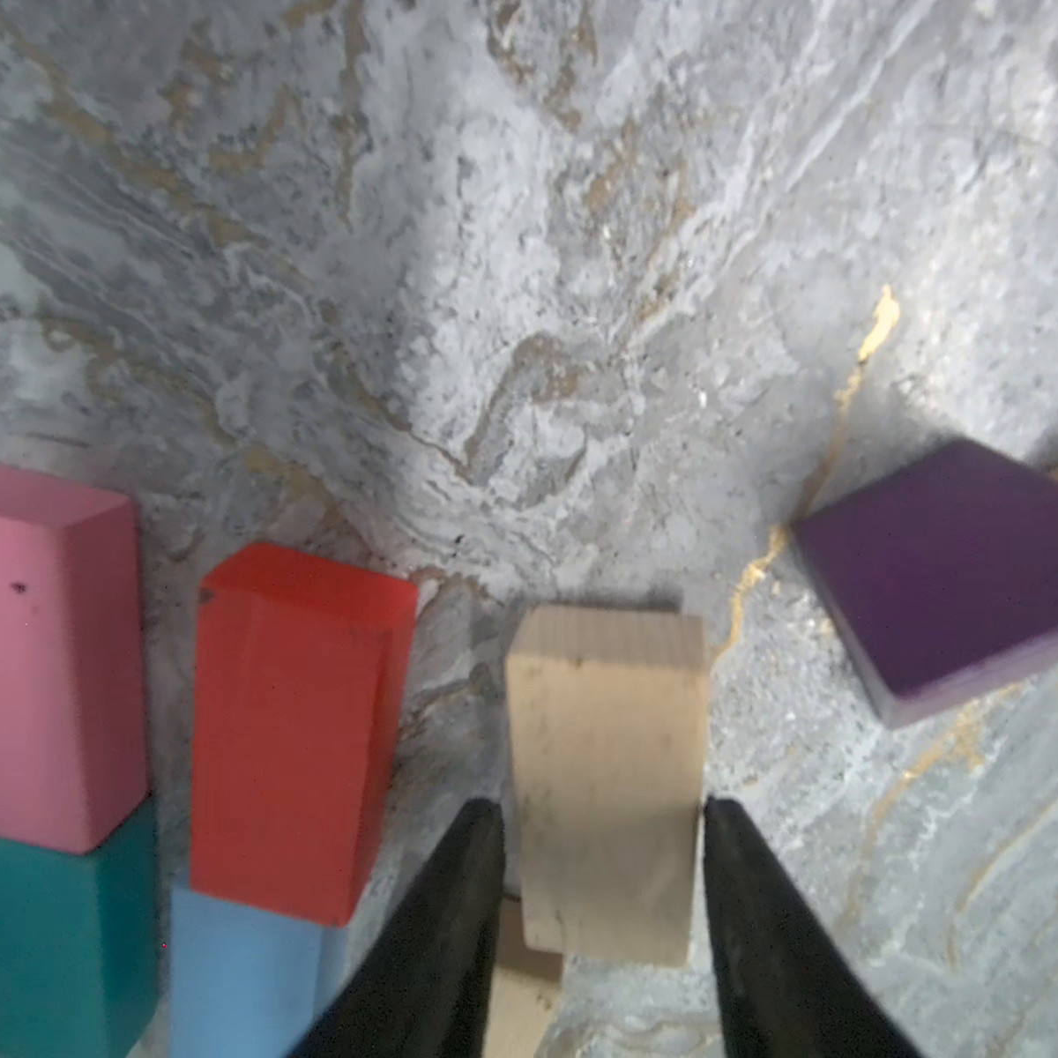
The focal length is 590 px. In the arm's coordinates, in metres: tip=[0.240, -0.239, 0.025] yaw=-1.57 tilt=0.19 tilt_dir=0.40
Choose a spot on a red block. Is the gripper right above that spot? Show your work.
Red block: pixel (303, 641)
Going straight down, the gripper lands at: (606, 835)
Gap right in the picture ≈ -0.045 m
Gap up in the picture ≈ 0.032 m
Picture right, in the arm's axes = (cos(yaw), sin(yaw)) = (cos(-1.57), sin(-1.57)) = (0.001, -1.000)
Picture up, in the arm's axes = (-sin(yaw), cos(yaw)) = (1.000, 0.001)
Move = gap right · picture right + gap up · picture up = -0.045 · (0.001, -1.000) + 0.032 · (1.000, 0.001) = (0.032, 0.045) m
New position = tip + move = (0.240, -0.239) + (0.032, 0.045) = (0.272, -0.194) m
Distance to move = √(0.032² + 0.045²) = 0.055 m
Lined up (within 0.02 m)? 0.055 ≥ 0.02, so no
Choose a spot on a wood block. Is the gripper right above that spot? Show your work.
Wood block: pixel (609, 692)
Going straight down, the gripper lands at: (606, 835)
Gap right in the picture ≈ 0.001 m
Gap up in the picture ≈ 0.029 m
Picture right, in the arm's axes = (cos(yaw), sin(yaw)) = (cos(-1.57), sin(-1.57)) = (0.001, -1.000)
Picture up, in the arm's axes = (-sin(yaw), cos(yaw)) = (1.000, 0.001)
Move = gap right · picture right + gap up · picture up = 0.001 · (0.001, -1.000) + 0.029 · (1.000, 0.001) = (0.029, -0.001) m
New position = tip + move = (0.240, -0.239) + (0.029, -0.001) = (0.269, -0.240) m
Distance to move = √(0.029² + (-0.001)²) = 0.029 m
Lined up (within 0.02 m)? 0.029 ≥ 0.02, so no
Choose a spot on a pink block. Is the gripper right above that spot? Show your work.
Pink block: pixel (10, 548)
Going straight down, the gripper lands at: (606, 835)
Gap right in the picture ≈ -0.087 m
Gap up in the picture ≈ 0.045 m
Picture right, in the arm's axes = (cos(yaw), sin(yaw)) = (cos(-1.57), sin(-1.57)) = (0.001, -1.000)
Picture up, in the arm's axes = (-sin(yaw), cos(yaw)) = (1.000, 0.001)
Move = gap right · picture right + gap up · picture up = -0.087 · (0.001, -1.000) + 0.045 · (1.000, 0.001) = (0.045, 0.087) m
New position = tip + move = (0.240, -0.239) + (0.045, 0.087) = (0.285, -0.152) m
Distance to move = √(0.045² + 0.087²) = 0.098 m
Lined up (within 0.02 m)? 0.098 ≥ 0.02, so no
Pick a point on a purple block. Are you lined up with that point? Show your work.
Purple block: pixel (973, 567)
Going straight down, the gripper lands at: (606, 835)
Gap right in the picture ≈ 0.043 m
Gap up in the picture ≈ 0.050 m
Picture right, in the arm's axes = (cos(yaw), sin(yaw)) = (cos(-1.57), sin(-1.57)) = (0.001, -1.000)
Picture up, in the arm's axes = (-sin(yaw), cos(yaw)) = (1.000, 0.001)
Move = gap right · picture right + gap up · picture up = 0.043 · (0.001, -1.000) + 0.050 · (1.000, 0.001) = (0.050, -0.043) m
New position = tip + move = (0.240, -0.239) + (0.050, -0.043) = (0.290, -0.282) m
Distance to move = √(0.050² + (-0.043)²) = 0.066 m
Lined up (within 0.02 m)? 0.066 ≥ 0.02, so no
